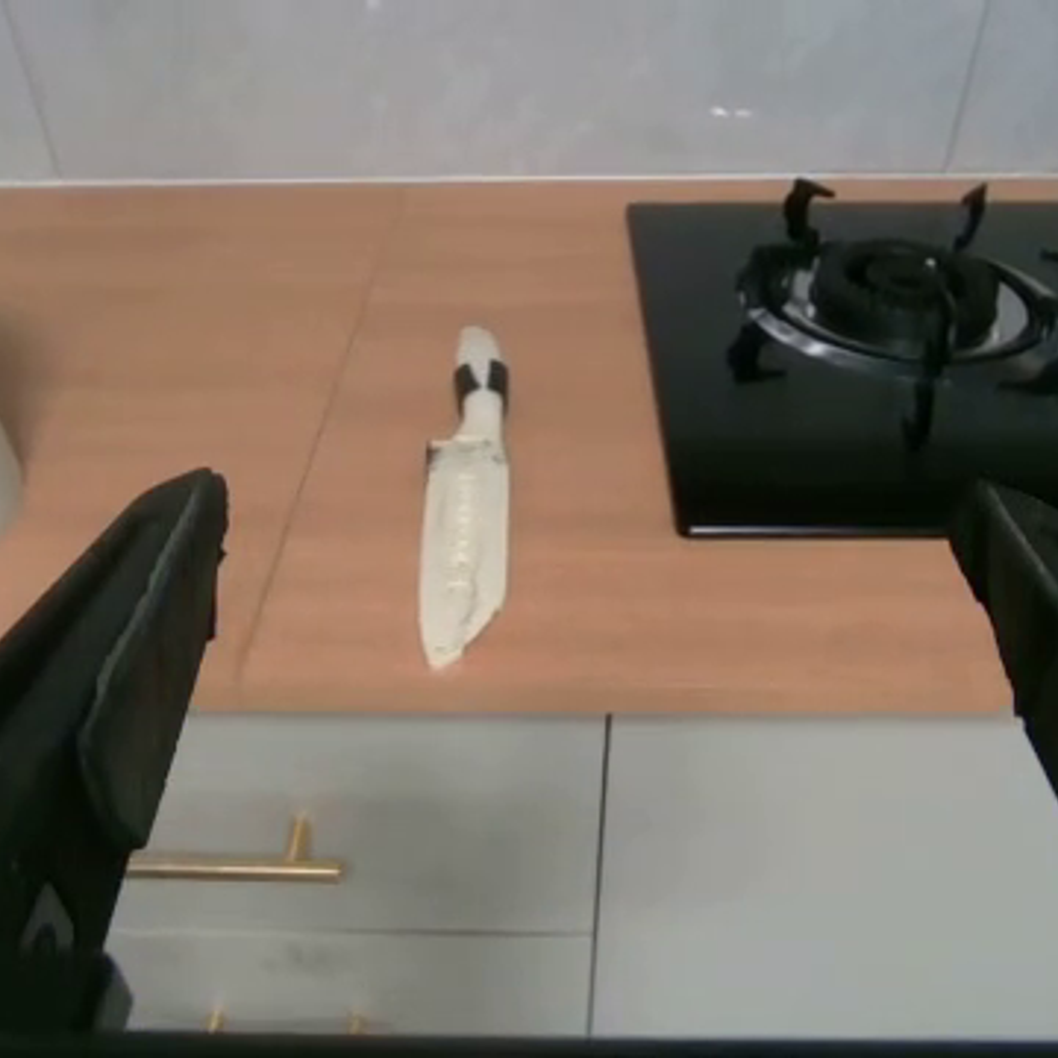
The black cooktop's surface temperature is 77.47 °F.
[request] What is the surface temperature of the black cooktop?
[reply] The surface temperature of the black cooktop is 77.47 °F.
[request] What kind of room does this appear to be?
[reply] A kitchen
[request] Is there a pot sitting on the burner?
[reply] No, there is no pot on the burner.
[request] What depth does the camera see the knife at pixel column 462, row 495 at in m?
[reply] 0.465 m
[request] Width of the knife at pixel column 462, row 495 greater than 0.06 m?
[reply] no
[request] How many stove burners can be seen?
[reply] One burner
